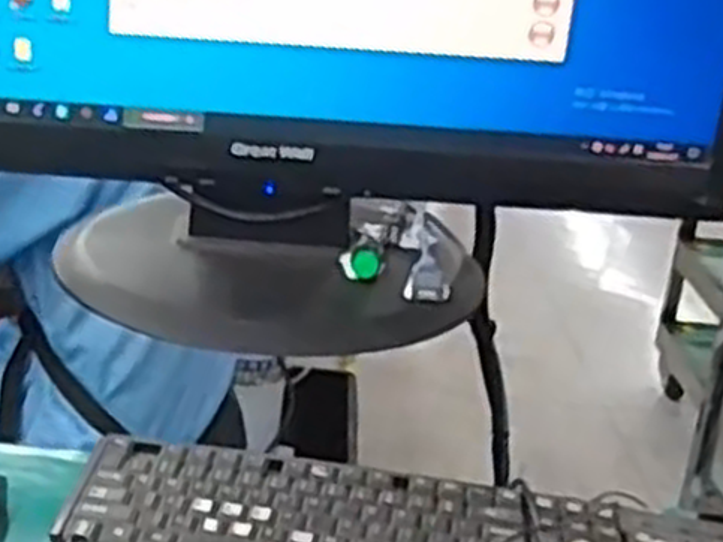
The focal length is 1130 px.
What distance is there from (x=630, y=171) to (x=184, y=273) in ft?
0.841

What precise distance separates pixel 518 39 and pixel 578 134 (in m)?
0.062

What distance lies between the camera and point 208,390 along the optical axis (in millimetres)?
1229

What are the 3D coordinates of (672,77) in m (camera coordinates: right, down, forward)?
(0.163, -0.103, 0.629)

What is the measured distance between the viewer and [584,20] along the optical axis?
61.9 cm

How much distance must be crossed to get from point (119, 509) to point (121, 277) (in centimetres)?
15.3

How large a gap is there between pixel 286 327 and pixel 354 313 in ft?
0.125

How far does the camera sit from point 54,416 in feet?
3.828

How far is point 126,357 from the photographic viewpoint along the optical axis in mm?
1165

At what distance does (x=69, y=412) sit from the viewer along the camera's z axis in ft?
3.862

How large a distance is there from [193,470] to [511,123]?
310mm

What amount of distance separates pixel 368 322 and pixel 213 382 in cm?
63.3

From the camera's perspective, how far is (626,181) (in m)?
0.653

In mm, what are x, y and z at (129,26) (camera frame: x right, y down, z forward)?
(-127, -133, 611)

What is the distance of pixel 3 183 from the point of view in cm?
112.7

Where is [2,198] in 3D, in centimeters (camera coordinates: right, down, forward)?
(-37.1, -7.5, 113.8)

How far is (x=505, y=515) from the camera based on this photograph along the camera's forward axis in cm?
74.6

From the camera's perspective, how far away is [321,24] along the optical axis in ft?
2.031
